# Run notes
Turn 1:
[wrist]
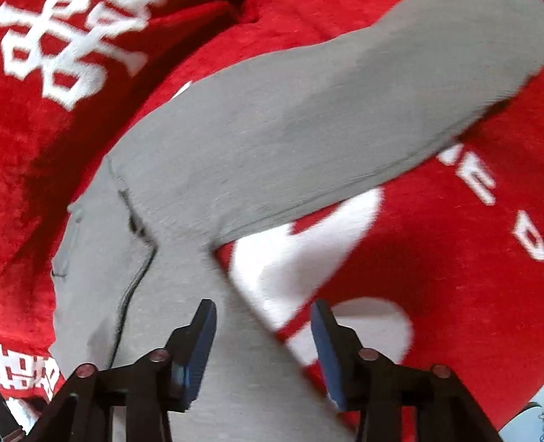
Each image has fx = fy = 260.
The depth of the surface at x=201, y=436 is fifteen centimetres.
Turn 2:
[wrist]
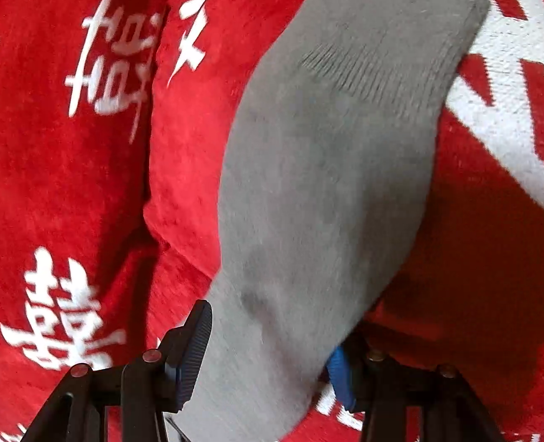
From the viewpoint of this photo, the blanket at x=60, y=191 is twenty-three centimetres away.
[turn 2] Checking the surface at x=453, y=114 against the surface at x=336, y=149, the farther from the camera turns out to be the surface at x=336, y=149.
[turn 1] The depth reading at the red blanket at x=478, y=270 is eleven centimetres.
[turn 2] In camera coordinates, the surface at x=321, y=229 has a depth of eleven centimetres.
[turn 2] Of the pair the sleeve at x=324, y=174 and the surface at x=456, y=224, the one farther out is the sleeve at x=324, y=174.
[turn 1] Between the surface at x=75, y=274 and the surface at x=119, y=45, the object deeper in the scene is the surface at x=75, y=274.
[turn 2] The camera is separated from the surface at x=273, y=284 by fourteen centimetres.
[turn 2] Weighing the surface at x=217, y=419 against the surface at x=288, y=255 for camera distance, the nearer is the surface at x=288, y=255.
